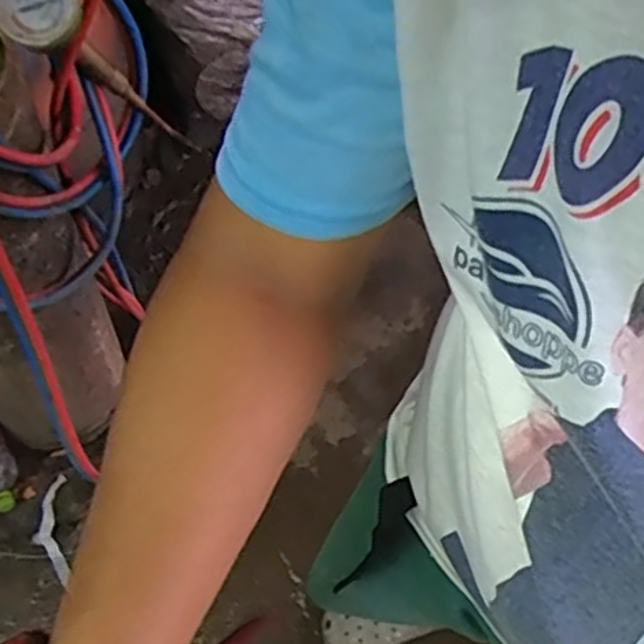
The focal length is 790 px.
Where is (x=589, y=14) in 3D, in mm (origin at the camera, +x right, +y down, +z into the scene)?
(72, -83, 218)

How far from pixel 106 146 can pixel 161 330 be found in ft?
2.249

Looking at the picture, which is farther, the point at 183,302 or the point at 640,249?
the point at 183,302

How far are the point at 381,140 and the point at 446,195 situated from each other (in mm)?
36

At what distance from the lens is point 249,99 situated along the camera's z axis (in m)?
0.327

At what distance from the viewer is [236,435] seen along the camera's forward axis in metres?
0.354

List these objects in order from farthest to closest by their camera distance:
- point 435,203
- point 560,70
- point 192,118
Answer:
point 192,118 → point 435,203 → point 560,70

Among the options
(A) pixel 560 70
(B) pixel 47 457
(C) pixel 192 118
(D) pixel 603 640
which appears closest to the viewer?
(A) pixel 560 70

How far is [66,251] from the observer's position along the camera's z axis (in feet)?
3.250

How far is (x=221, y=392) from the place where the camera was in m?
0.351

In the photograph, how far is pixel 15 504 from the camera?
1.323 meters

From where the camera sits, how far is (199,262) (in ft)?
1.199

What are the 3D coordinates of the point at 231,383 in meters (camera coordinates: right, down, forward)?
(-0.041, 0.028, 0.352)

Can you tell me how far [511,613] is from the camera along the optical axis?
39.8cm

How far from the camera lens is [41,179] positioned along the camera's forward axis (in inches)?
33.95

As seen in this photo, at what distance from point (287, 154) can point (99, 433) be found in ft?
3.771

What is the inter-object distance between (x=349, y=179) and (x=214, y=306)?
0.307 feet

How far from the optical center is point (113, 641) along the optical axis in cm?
31.2

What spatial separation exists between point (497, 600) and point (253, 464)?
15.4 cm

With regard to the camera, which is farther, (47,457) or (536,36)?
(47,457)

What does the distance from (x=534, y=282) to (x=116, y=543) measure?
0.654 ft

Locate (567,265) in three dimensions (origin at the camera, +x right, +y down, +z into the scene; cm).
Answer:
(7.9, -1.8, 25.7)

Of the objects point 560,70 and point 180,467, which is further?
point 180,467
